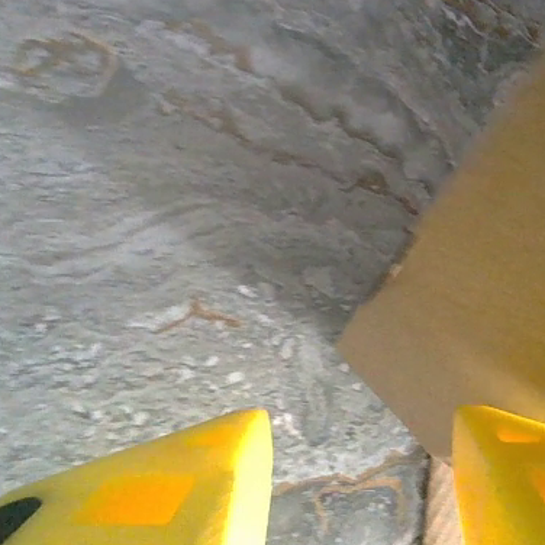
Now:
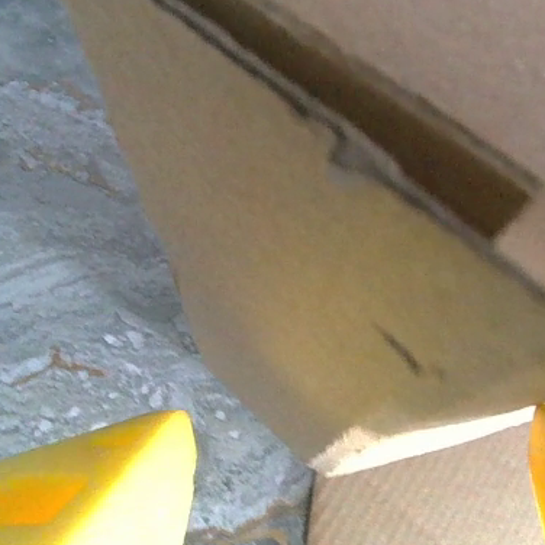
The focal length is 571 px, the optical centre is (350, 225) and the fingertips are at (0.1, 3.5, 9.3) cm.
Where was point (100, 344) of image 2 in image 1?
[235, 294]
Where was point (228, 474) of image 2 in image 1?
[350, 425]
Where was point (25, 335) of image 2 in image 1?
[166, 283]
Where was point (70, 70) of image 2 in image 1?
[201, 10]
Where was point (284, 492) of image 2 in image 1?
[400, 442]
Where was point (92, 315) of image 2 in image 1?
[227, 265]
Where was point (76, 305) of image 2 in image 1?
[212, 254]
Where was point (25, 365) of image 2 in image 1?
[167, 313]
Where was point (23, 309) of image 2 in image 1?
[164, 257]
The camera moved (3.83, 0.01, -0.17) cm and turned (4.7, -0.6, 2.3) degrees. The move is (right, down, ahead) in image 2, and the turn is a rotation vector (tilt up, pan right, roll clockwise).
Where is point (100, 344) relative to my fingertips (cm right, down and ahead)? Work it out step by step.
In image 1: (235, 294)
Lens distortion: small
With the camera's turn undone = (235, 294) rotated by (-4.7, 0.6, -2.3) degrees = (244, 346)
Shift in x = 244 - 100 = 144 px
Pixels from centre = 244 - 350 = -106 px
Depth = (focal length * move right - pixels from centre * move ahead) / shift = (571 * 3.83 - (-106) * (-0.17)) / 144 = (2186.93 - 18.02) / 144 = 2168.91 / 144 = 15.1 cm
Right of the camera = (x - centre x) * depth / focal length = (100 - 350) * 15.1 / 571 = -6.6 cm
Down from the camera = (y - centre y) * depth / focal length = (344 - 225) * 15.1 / 571 = 3.1 cm
Offset = (right, down, depth) - fingertips = (-6.6, 3.1, 15.1) - (0.1, 3.5, 9.3) = (-6.7, -0.4, 5.8) cm
Would closing now pinch that exact spot? no
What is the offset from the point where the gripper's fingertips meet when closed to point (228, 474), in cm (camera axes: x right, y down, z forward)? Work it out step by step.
In image 1: (350, 425)
Lens distortion: small
With the camera's turn undone = (350, 425) rotated by (-4.7, 0.6, -2.3) degrees = (365, 479)
Shift in x = 365 - 228 = 137 px
Pixels from centre = 365 - 350 = 15 px
Depth = (focal length * move right - pixels from centre * move ahead) / shift = (571 * 3.83 - 15 * (-0.17)) / 137 = (2186.93 - (-2.55)) / 137 = 2189.48 / 137 = 16.0 cm
Right of the camera = (x - centre x) * depth / focal length = (228 - 350) * 16.0 / 571 = -3.4 cm
Down from the camera = (y - centre y) * depth / focal length = (474 - 225) * 16.0 / 571 = 7.0 cm
Offset = (right, down, depth) - fingertips = (-3.4, 7.0, 16.0) - (0.1, 3.5, 9.3) = (-3.5, 3.5, 6.7) cm
Would closing now pinch that exact spot? no
